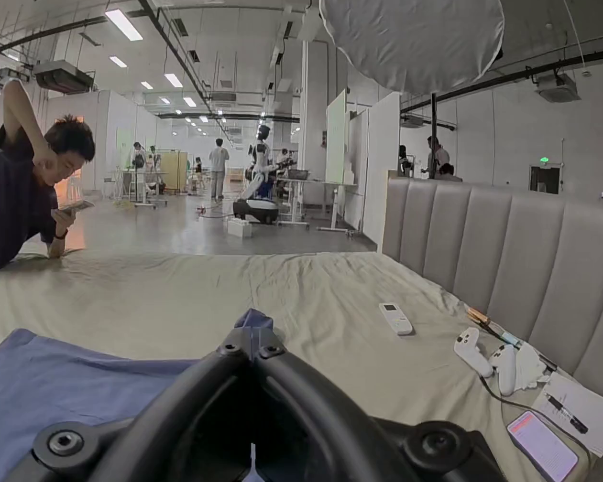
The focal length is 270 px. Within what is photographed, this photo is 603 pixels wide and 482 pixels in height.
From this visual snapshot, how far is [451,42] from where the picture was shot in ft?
2.84

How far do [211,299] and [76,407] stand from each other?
448mm

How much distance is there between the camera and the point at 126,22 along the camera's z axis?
2.78 m

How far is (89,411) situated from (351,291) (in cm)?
72.8

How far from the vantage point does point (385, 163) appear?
9.744 ft

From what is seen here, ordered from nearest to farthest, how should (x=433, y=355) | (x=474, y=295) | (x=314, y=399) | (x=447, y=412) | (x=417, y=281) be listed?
(x=314, y=399) → (x=447, y=412) → (x=433, y=355) → (x=474, y=295) → (x=417, y=281)

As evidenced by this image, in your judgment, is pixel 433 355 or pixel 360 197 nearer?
pixel 433 355

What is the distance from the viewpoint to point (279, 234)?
3.73 m

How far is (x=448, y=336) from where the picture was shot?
0.58 m

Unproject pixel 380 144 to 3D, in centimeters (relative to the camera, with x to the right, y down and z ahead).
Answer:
(97.8, -112.7, 306.5)

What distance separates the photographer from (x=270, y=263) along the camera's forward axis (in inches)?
39.96

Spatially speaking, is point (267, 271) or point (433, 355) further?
point (267, 271)

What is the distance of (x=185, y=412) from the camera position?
6.1cm

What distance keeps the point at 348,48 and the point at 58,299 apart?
5.000ft

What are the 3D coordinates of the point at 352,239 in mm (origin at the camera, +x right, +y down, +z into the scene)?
(706, -20, 3755)

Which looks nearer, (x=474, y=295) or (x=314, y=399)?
(x=314, y=399)

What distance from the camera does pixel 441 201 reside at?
858 millimetres

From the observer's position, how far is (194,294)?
2.312ft

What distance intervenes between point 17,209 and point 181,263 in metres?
0.67

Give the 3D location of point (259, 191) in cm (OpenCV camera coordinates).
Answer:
(-68.1, -81.3, 435.1)

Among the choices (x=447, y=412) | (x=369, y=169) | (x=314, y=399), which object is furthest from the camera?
(x=369, y=169)

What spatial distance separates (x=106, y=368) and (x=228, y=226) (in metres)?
3.29

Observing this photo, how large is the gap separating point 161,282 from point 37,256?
593mm
